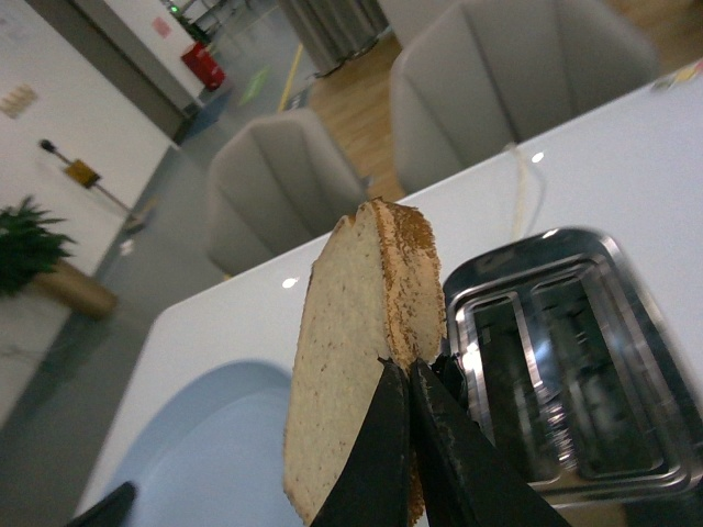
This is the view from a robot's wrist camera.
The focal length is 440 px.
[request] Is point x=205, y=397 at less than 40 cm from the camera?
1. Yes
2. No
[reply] 1. Yes
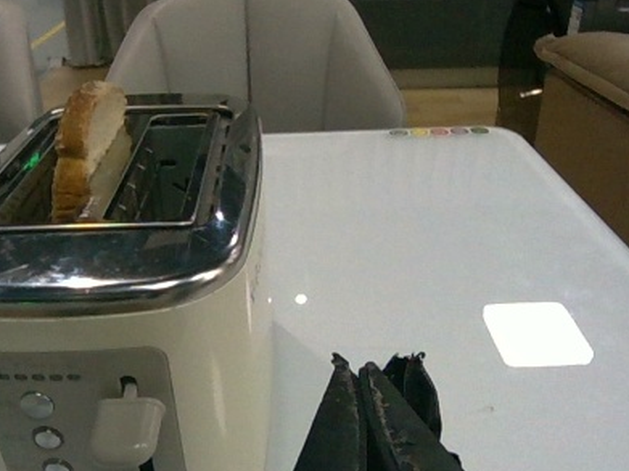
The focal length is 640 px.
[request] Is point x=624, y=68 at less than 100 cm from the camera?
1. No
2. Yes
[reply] 1. No
